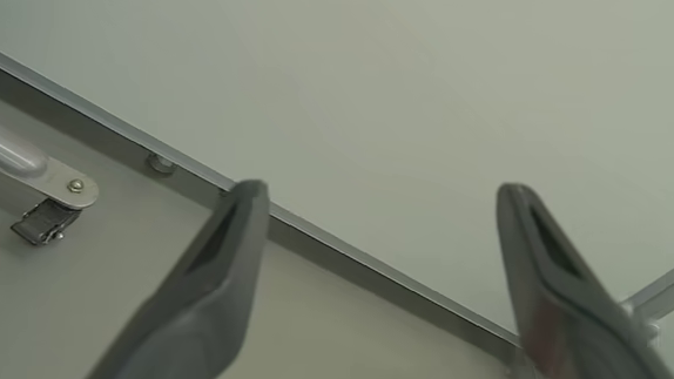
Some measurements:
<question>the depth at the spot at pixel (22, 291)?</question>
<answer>584 millimetres</answer>
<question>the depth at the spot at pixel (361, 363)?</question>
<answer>791 millimetres</answer>
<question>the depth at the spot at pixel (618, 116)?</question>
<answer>651 millimetres</answer>
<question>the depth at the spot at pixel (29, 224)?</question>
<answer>577 millimetres</answer>
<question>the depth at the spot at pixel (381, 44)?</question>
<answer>610 millimetres</answer>
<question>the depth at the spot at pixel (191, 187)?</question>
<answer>813 millimetres</answer>
